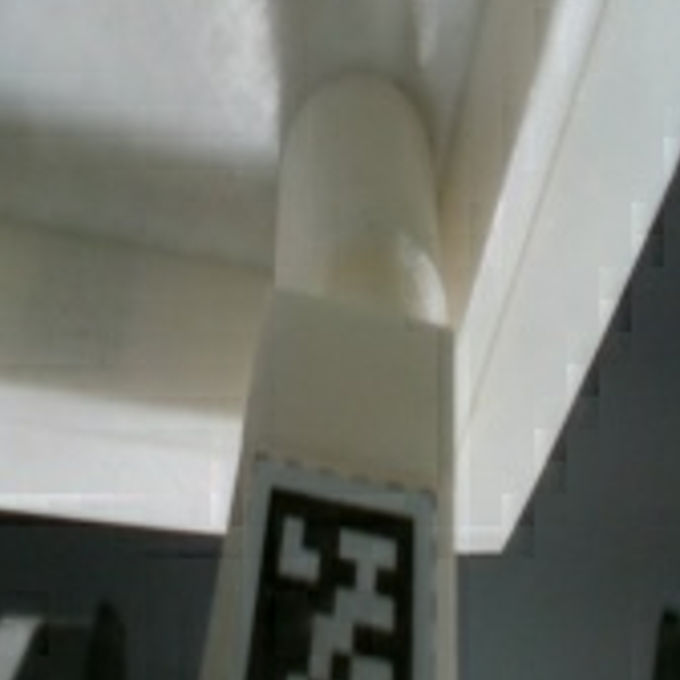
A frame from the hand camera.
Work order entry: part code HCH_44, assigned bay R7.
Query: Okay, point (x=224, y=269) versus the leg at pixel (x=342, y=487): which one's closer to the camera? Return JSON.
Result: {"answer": "leg at pixel (x=342, y=487)"}
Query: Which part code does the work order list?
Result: HCH_44
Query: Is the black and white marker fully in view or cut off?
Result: It is cut off by the bottom edge of the photo.
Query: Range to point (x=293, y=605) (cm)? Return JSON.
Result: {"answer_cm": 8.1}
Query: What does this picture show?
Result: It shows a blurry close-up of a cream-coloured post bearing a black and white marker, set at the corner of a white, rimmed structure that looks like furniture.
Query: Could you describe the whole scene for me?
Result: A pale, off-white post with a rounded upper part and a flat-faced lower part runs up the middle of the view, with a black and white square-patterned marker on its lower face. Behind it, white panels or rails meet at a corner around a pale surface. The area beyond them is dark grey, and the image is rather blurry.
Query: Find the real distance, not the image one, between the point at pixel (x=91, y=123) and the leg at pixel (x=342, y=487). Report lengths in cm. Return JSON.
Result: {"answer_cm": 7.3}
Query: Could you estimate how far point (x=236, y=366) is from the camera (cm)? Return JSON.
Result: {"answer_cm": 13.6}
